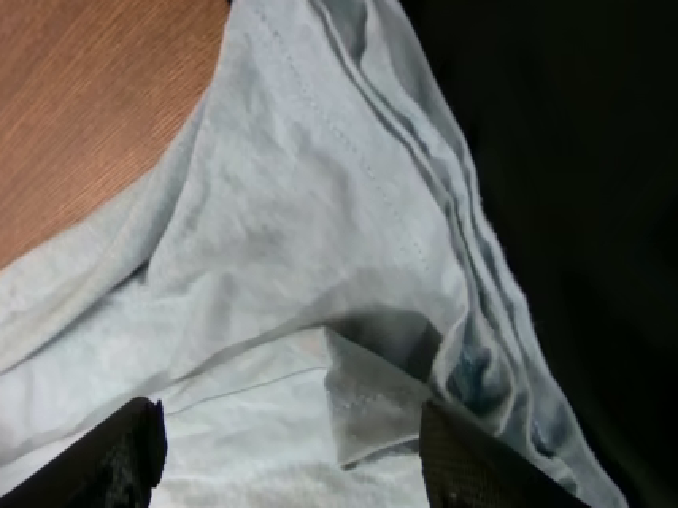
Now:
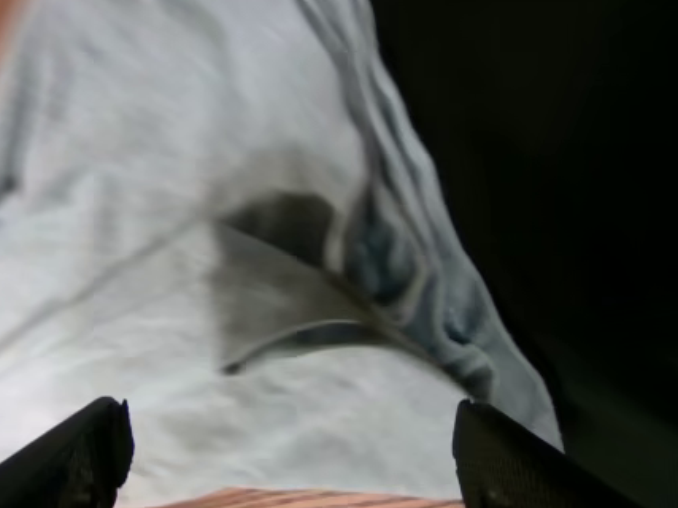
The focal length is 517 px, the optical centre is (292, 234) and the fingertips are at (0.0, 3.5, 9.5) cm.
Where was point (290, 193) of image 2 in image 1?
[393, 309]
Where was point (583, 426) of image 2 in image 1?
out of view
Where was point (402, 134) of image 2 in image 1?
[500, 273]
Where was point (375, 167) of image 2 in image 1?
[475, 298]
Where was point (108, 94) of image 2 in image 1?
[238, 213]
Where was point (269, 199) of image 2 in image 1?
[372, 311]
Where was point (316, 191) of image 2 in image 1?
[417, 309]
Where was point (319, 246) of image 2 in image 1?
[424, 362]
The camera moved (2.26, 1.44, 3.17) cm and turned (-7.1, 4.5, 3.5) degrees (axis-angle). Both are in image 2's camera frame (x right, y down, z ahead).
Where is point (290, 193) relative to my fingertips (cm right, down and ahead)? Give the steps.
Match in image 1: (393, 309)
Lens distortion: small
Corrected for the turn = (393, 309) rotated by (7.1, -4.5, -3.5) degrees = (353, 239)
Shift in x = 353 - 290 = 63 px
Pixels from centre = 353 - 292 = 61 px
Depth = (focal length · move right - pixels from centre · move ahead) / shift = (517 · 2.26 - 61 · 3.17) / 63 = (1168.42 - 193.37) / 63 = 975.05 / 63 = 15.5 cm
Right of the camera = (x - centre x) · depth / focal length = (290 - 292) · 15.5 / 517 = -0.1 cm
Down from the camera = (y - centre y) · depth / focal length = (193 - 234) · 15.5 / 517 = -1.2 cm
From the fingertips = (right, down, depth) - fingertips = (-0.1, -1.2, 15.5) - (0.0, 3.5, 9.5) = (-0.1, -4.7, 6.0) cm
Between the fingers? no
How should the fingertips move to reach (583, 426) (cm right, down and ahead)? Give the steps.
Match in image 1: out of view, so can't triangulate
Depth by eye ≈ 13.1 cm
Right of the camera = (x - centre x) · depth / focal length = (583 - 292) · 13.1 / 517 = 7.4 cm
Down from the camera = (y - centre y) · depth / focal length = (426 - 234) · 13.1 / 517 = 4.9 cm
From the fingertips = (right, down, depth) - fingertips = (7.4, 4.9, 13.1) - (0.0, 3.5, 9.5) = (7.4, 1.4, 3.6) cm
Between the fingers? no
